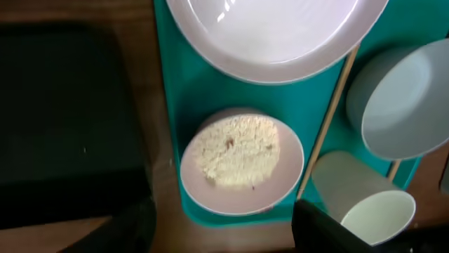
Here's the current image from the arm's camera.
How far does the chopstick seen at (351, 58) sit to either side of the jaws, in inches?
Right by 4.9 in.

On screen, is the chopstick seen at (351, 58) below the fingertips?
No.

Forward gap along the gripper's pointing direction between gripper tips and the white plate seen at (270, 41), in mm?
Roughly 148 mm.

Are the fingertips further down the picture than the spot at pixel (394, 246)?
No.

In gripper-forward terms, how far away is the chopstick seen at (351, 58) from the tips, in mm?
Roughly 159 mm.

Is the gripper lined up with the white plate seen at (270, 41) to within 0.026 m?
No.

